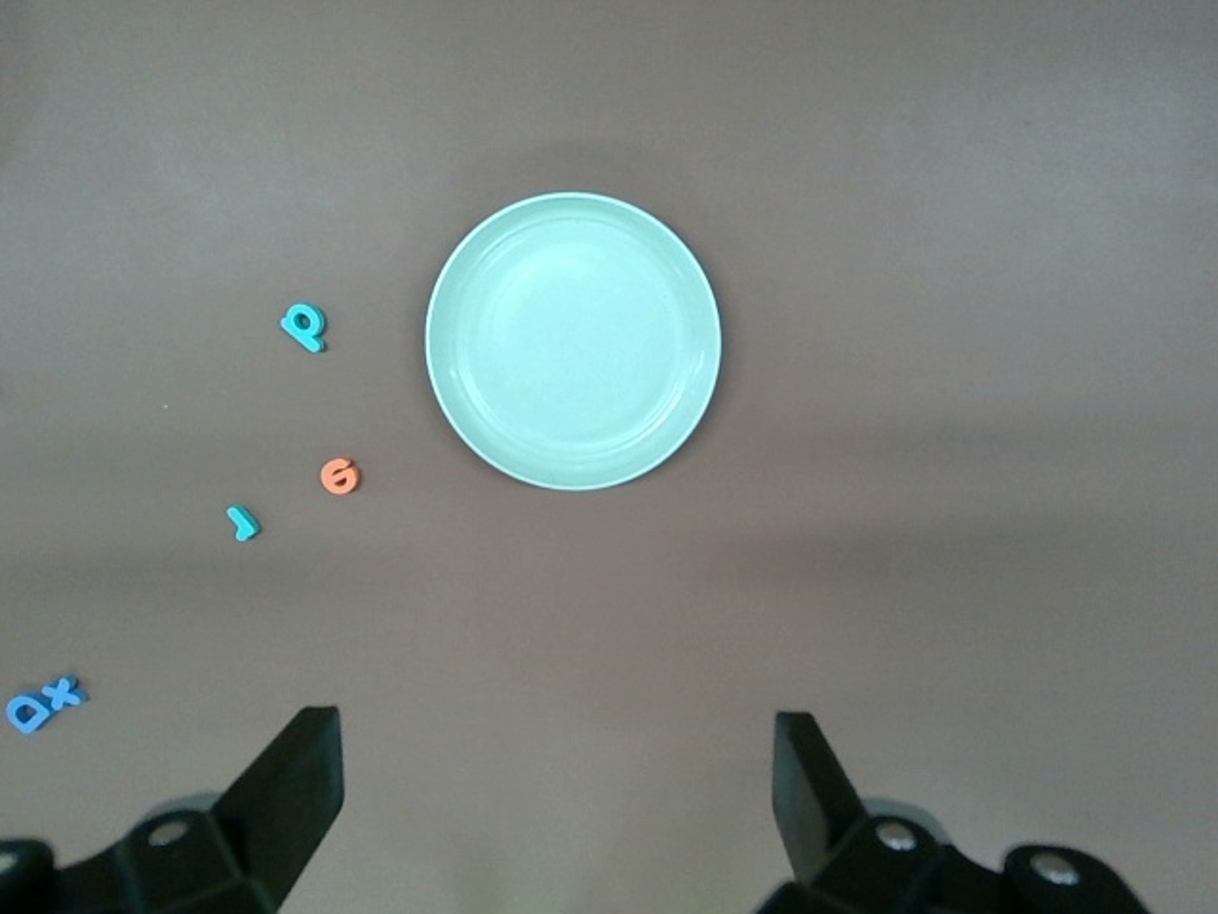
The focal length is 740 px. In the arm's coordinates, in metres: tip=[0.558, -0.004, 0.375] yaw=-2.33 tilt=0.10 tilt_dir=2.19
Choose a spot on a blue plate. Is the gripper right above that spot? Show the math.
Blue plate: pixel (573, 318)
Where the gripper would land: (603, 432)
Gap right in the picture: about -0.018 m
Gap up in the picture: about 0.080 m
Picture right, in the arm's axes = (cos(yaw), sin(yaw)) = (cos(-2.33), sin(-2.33)) = (-0.688, -0.725)
Picture up, in the arm's axes = (-sin(yaw), cos(yaw)) = (0.725, -0.688)
Move = gap right * picture right + gap up * picture up = -0.018 * (-0.688, -0.725) + 0.080 * (0.725, -0.688) = (0.070, -0.042) m
Goal = tip + move = (0.558, -0.004) + (0.070, -0.042) = (0.628, -0.046) m
Distance to move = sqrt(0.070^2 + (-0.042)^2) = 0.082 m
Lined up (within 0.02 m)? 0.082 >= 0.02, so no
